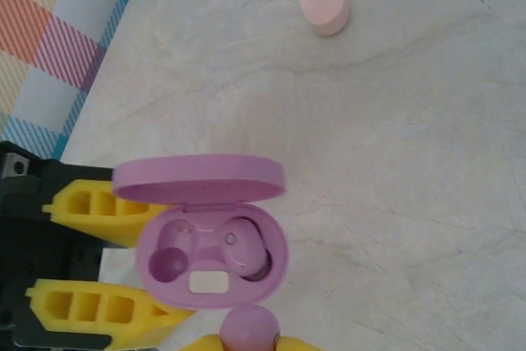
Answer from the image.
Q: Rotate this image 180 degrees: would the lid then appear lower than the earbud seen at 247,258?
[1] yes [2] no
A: 1
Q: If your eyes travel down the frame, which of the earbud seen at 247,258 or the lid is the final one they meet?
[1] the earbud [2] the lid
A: 1
